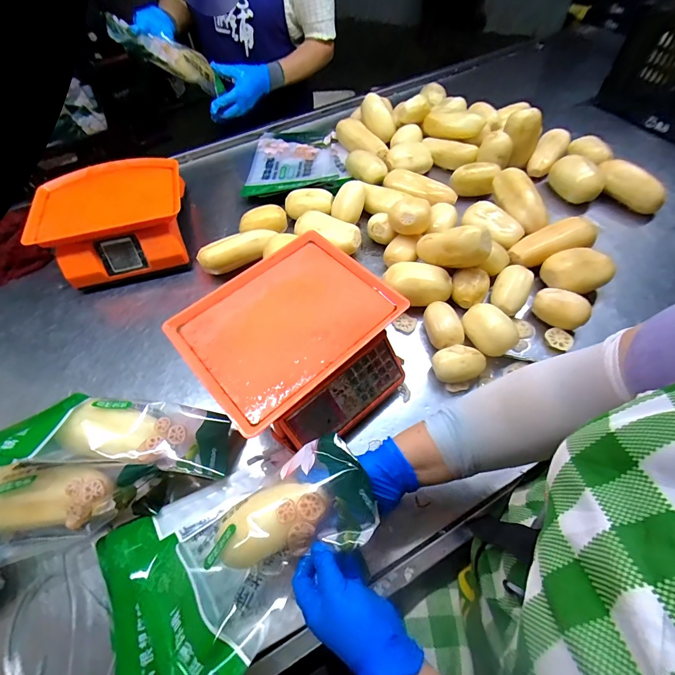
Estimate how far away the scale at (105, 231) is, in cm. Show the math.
Endpoints: (20, 238), (183, 239)
Physical size ≈ 34.6 cm
Size in pixels = sqrt((183 - 20)^2 + (239 - 238)^2) = 163 px
Focal length ≈ 330 px
Distance from the camera = focal length * physical size / size in pixels = 330 * 34.6 / 163 = 70.0 cm
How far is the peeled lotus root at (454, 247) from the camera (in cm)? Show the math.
Endpoints: (416, 251), (491, 243)
Physical size ≈ 13.7 cm
Size in pixels = sqrt((491 - 416)^2 + (251 - 243)^2) = 75 px
Distance from the camera = focal length * physical size / size in pixels = 330 * 13.7 / 75 = 60.3 cm
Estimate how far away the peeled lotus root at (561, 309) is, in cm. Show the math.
Endpoints: (533, 302), (590, 317)
Physical size ≈ 10.7 cm
Size in pixels = sqrt((590 - 533)^2 + (317 - 302)^2) = 59 px
Distance from the camera = focal length * physical size / size in pixels = 330 * 10.7 / 59 = 59.8 cm
